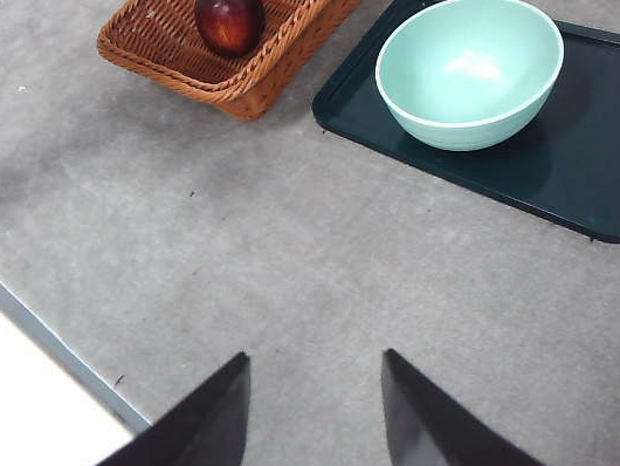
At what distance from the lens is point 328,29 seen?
48.3 centimetres

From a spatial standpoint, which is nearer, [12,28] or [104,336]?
[104,336]

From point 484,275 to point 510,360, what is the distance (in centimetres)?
5.6

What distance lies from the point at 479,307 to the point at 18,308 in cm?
36.6

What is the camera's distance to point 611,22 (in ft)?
1.35

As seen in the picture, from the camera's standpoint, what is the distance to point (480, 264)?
0.34m

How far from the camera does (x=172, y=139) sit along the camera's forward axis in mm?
486

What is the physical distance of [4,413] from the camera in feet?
1.27

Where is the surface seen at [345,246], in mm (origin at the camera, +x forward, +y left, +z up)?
(376, -26, -10)

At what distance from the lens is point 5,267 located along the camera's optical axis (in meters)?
0.46

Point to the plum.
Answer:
(231, 14)

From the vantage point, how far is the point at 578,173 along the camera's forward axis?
0.35m

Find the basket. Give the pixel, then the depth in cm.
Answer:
(264, 74), 41.4 cm

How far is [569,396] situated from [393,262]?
0.428ft

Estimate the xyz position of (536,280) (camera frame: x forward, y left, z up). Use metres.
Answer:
(0.325, -0.140, -0.029)

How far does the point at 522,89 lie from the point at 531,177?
0.07m

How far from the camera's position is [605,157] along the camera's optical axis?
1.150 feet

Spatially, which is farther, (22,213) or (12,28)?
(12,28)

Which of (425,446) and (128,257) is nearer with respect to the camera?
(425,446)
